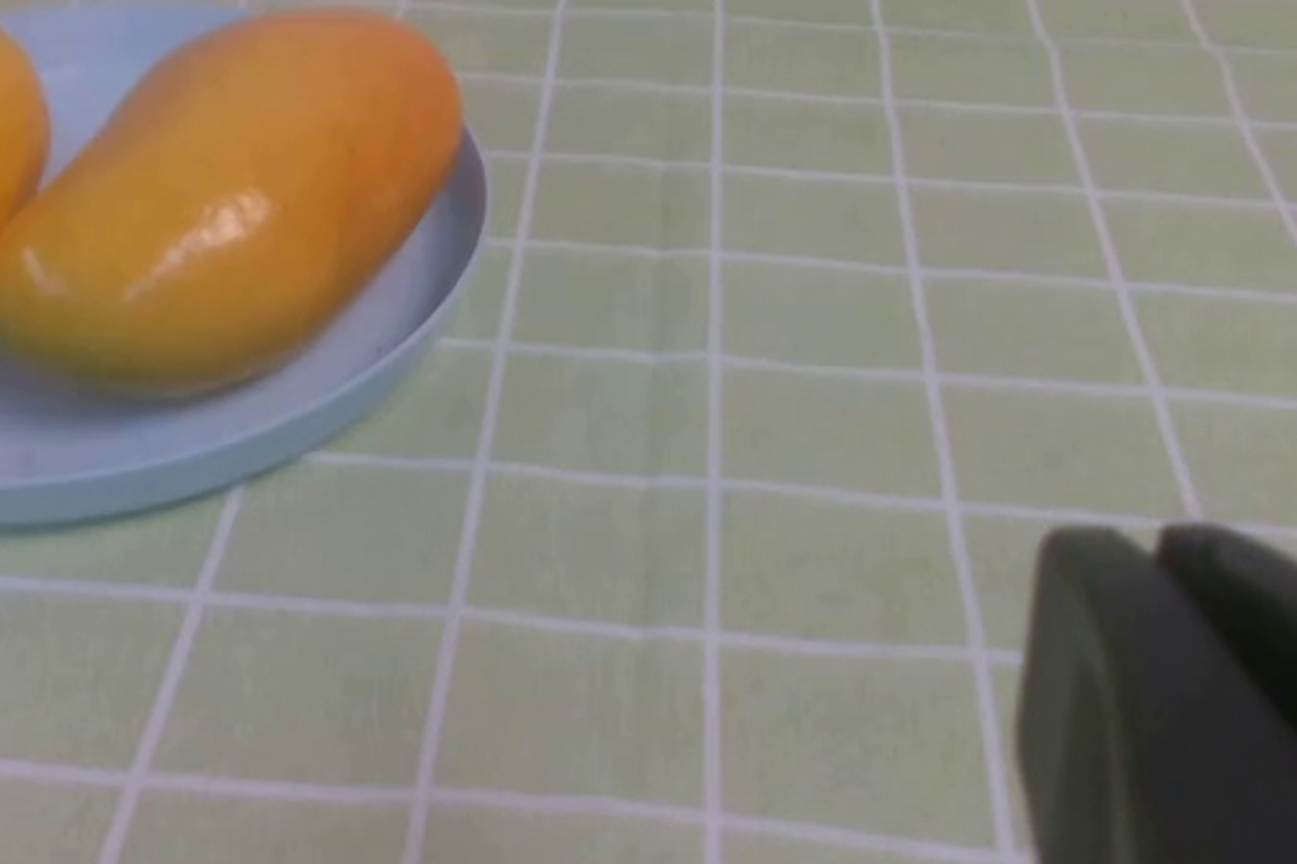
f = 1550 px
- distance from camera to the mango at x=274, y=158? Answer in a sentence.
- From the lens, the mango at x=274, y=158 is about 307 mm away.
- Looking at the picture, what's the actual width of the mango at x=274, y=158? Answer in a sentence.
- The mango at x=274, y=158 is roughly 62 mm across.
